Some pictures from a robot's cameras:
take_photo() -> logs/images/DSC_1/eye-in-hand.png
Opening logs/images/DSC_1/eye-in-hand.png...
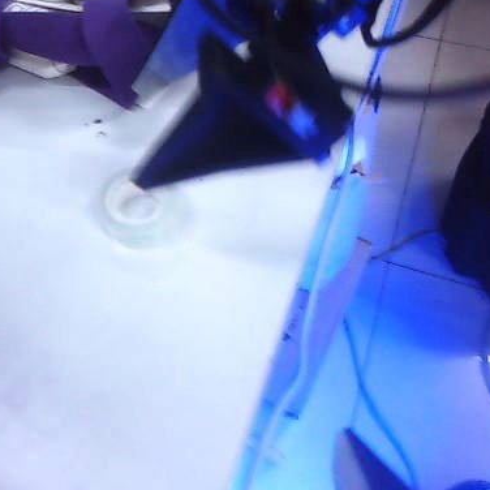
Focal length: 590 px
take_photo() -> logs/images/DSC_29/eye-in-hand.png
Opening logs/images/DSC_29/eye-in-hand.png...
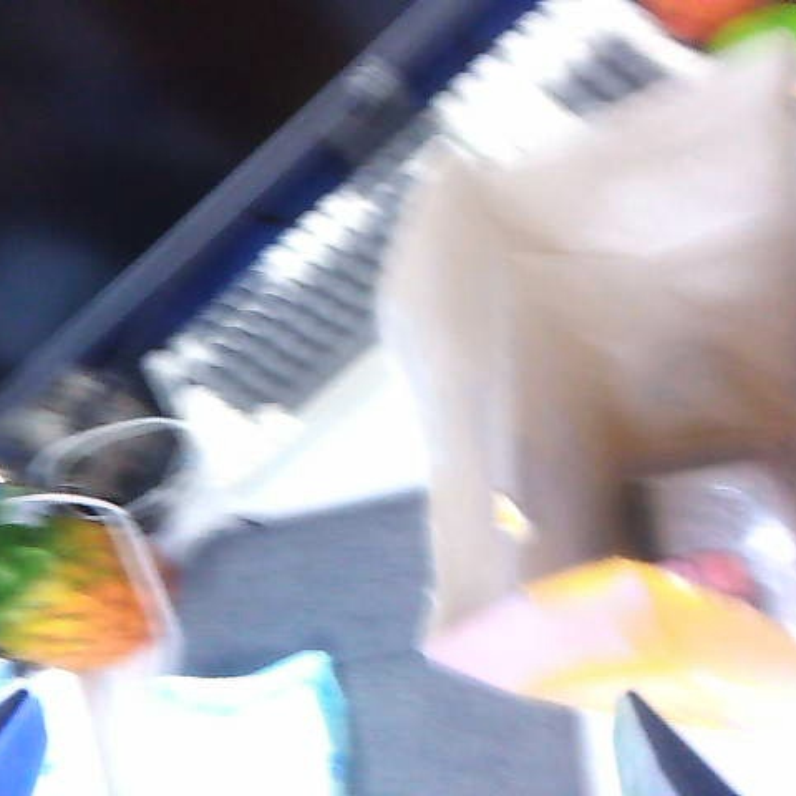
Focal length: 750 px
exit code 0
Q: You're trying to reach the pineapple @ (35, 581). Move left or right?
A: left
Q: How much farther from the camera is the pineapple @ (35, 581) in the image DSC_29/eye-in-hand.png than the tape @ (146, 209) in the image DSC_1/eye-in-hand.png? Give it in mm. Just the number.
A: 111
